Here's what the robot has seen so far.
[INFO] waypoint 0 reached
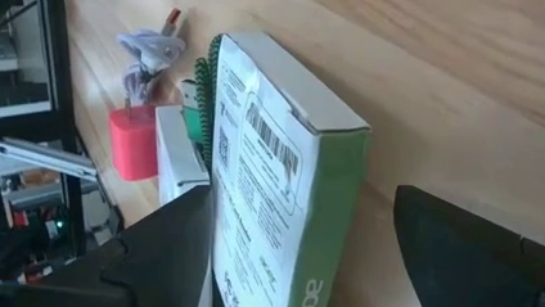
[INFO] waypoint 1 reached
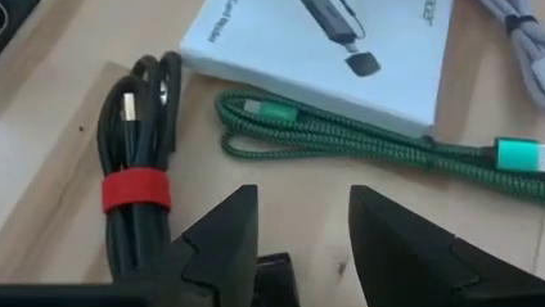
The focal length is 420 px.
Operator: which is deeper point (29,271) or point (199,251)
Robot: Point (29,271) is deeper.
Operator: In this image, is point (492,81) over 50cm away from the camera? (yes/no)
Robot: no
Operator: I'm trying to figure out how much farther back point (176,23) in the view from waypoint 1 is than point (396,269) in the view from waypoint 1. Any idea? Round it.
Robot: 14cm.
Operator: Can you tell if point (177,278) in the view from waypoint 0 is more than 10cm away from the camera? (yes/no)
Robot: no
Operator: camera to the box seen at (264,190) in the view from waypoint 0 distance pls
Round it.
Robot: Depth: 13cm.
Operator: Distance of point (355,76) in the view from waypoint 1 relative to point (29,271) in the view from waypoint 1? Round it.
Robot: Close to 16cm.
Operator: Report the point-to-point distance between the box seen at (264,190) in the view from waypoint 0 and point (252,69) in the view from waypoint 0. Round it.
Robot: Just about 4cm.
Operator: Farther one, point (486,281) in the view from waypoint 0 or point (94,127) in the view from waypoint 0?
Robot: I think point (94,127) in the view from waypoint 0.
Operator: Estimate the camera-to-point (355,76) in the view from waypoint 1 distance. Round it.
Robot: That's 18cm.
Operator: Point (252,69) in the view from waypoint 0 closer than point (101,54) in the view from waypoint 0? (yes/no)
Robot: yes
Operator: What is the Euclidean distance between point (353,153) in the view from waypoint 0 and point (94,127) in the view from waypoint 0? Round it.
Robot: My estimate is 44cm.
